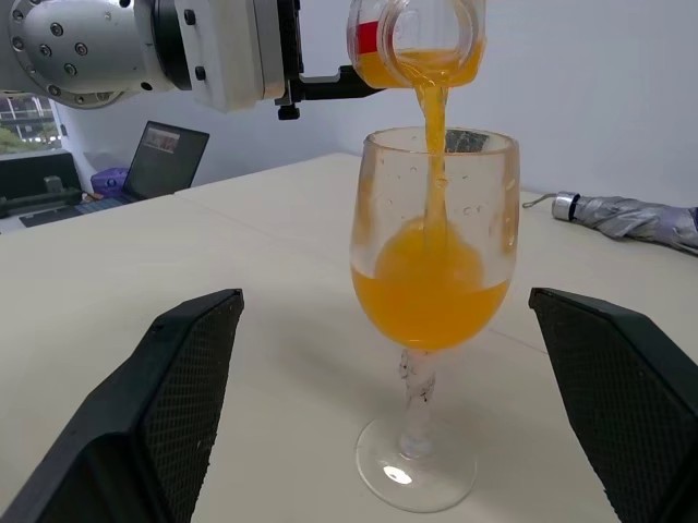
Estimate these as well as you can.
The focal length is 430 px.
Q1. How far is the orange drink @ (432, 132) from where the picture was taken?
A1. 6.7 in

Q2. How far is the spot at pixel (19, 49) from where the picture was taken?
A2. 8.3 in

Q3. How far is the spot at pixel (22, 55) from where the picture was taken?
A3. 8.3 in

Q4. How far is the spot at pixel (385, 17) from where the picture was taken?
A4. 6.2 in

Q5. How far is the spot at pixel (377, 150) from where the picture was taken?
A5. 6.2 in

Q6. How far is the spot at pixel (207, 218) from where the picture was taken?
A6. 22.9 in

